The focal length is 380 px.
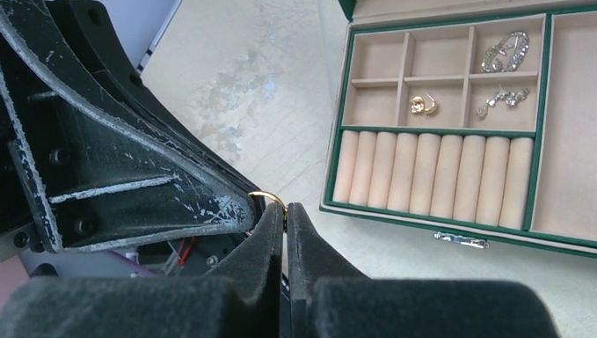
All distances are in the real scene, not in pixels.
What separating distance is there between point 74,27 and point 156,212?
3.24 inches

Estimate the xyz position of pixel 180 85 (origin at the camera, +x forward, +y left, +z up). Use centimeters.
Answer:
(53.3, 16.6, 11.7)

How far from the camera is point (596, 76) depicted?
0.847ft

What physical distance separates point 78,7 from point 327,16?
314mm

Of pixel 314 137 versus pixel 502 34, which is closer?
pixel 502 34

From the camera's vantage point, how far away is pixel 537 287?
0.29 metres

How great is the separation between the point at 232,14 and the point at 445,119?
1.075 feet

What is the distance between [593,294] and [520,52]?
181 mm

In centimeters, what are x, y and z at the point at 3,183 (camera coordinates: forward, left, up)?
(14.4, 11.4, -0.6)

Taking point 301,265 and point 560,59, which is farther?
point 560,59

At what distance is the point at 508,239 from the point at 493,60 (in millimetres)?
134

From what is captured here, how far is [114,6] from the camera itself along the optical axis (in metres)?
0.56

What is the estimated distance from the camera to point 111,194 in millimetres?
154

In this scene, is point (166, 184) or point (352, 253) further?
point (352, 253)

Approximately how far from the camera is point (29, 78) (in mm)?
139

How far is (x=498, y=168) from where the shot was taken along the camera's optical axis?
0.27 m

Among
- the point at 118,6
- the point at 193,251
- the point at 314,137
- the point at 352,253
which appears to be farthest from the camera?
the point at 118,6

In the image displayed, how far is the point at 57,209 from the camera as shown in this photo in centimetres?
14.5

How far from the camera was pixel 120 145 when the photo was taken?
146mm

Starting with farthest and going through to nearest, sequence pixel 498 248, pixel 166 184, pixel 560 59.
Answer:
pixel 498 248
pixel 560 59
pixel 166 184

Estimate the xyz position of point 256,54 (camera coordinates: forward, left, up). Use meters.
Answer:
(0.470, 0.052, 0.141)

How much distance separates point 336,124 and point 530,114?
14.4 cm

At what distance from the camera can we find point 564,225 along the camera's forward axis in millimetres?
251
